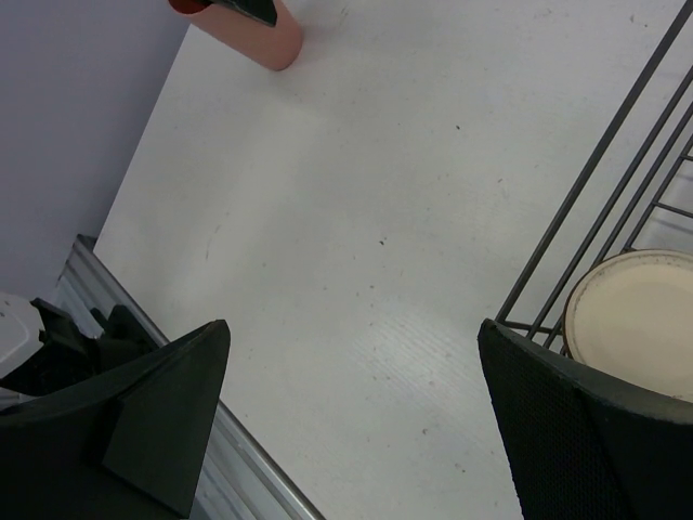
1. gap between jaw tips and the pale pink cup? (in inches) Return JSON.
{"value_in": 15.5}
